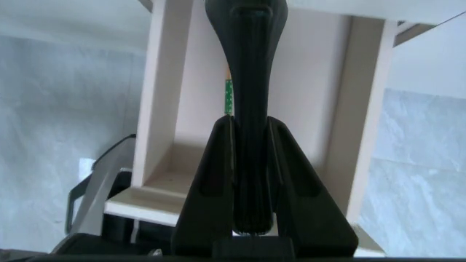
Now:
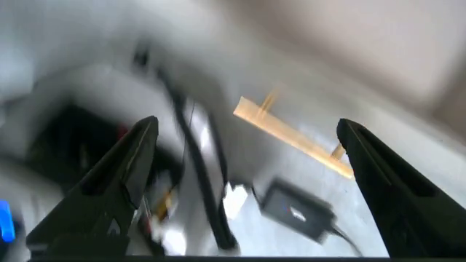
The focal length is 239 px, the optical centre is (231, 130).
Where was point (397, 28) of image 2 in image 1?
[292, 114]
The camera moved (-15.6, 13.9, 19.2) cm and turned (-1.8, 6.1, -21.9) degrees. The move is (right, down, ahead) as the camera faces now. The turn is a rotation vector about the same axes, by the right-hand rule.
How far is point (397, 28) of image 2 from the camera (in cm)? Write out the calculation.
In image 1: (292, 114)
Lens distortion: small
Corrected for the turn = (292, 114) rotated by (1.8, -6.1, 21.9) degrees = (269, 126)
Shift in x = 269 - 397 = -128 px
Pixels from centre = 269 - 231 = 38 px
Depth = (focal length × move right - pixels from centre × move ahead) / shift = (239 × (-15.6) - 38 × 19.2) / (-128) = (-3728.4 - 729.6) / (-128) = -4458 / (-128) = 34.8 cm
